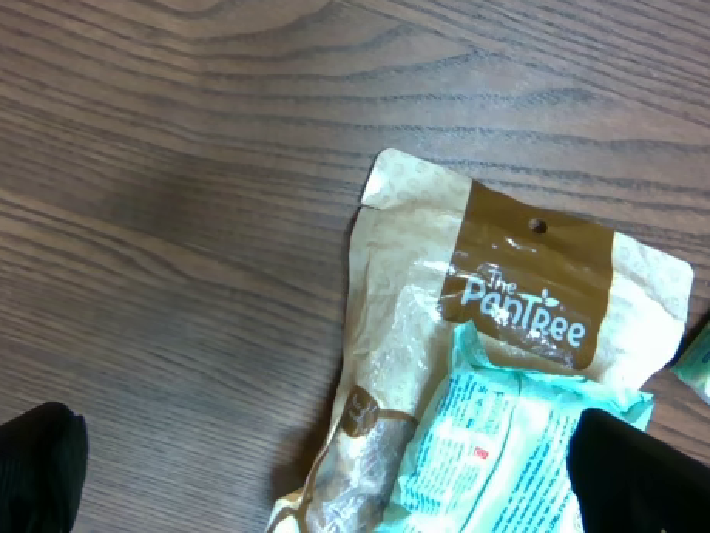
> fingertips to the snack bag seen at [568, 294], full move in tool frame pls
right: 4.1 inches, down: 1.3 inches, forward: 4.3 inches
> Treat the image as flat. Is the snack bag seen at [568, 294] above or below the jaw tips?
above
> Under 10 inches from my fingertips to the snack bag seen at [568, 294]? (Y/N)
Y
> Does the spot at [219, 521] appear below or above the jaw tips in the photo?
below
